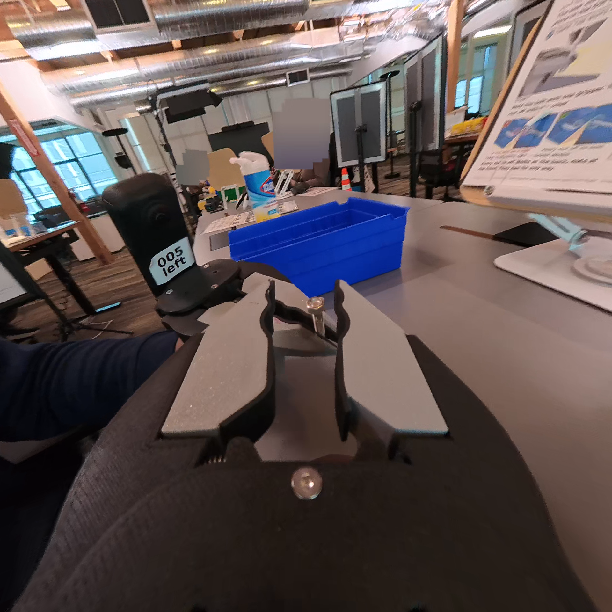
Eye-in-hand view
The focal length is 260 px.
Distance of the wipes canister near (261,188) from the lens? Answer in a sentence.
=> The camera sees the wipes canister near (261,188) at a depth of 76.6 cm.
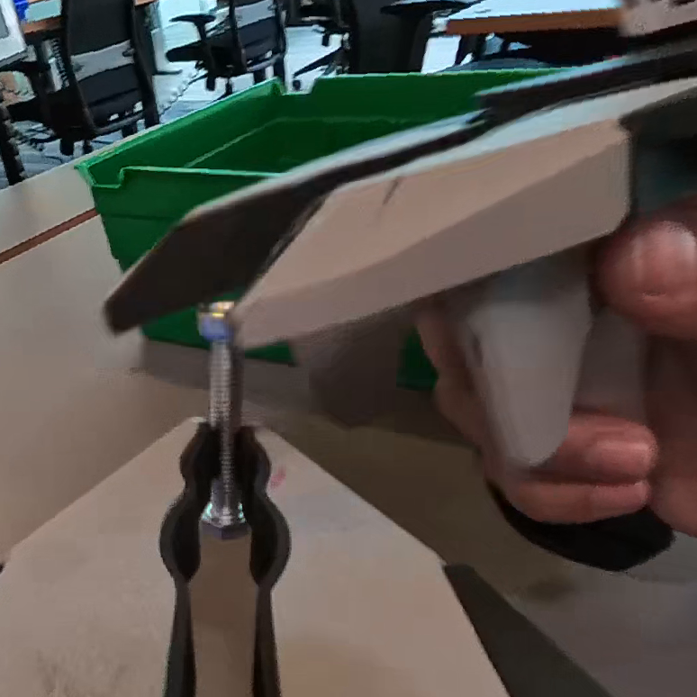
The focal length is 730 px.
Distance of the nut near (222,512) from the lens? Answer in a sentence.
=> The camera sees the nut near (222,512) at a depth of 12.9 cm.
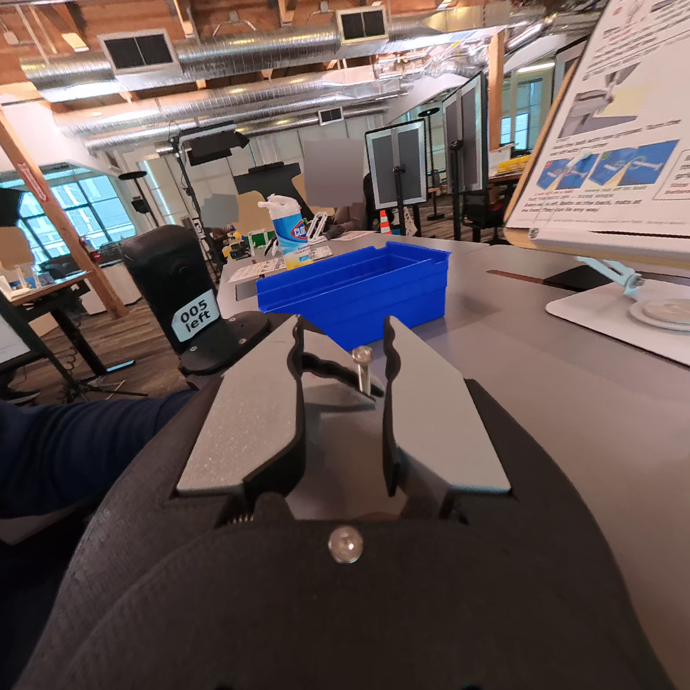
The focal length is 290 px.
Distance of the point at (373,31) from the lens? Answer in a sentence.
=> The camera sees the point at (373,31) at a depth of 374.4 cm.
